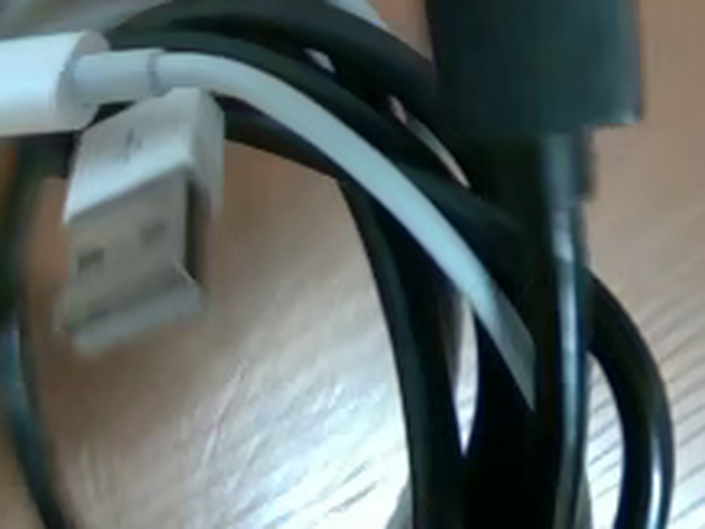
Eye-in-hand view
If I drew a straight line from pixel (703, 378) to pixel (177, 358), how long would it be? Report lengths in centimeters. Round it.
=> Just about 9 centimeters.
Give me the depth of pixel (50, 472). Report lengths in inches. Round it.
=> 7 inches from the camera.
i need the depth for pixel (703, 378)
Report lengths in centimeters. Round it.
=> Depth: 19 centimeters.
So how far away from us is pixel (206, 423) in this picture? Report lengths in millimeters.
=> It's 180 millimeters away.
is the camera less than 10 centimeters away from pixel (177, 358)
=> no
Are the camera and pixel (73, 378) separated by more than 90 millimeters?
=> yes
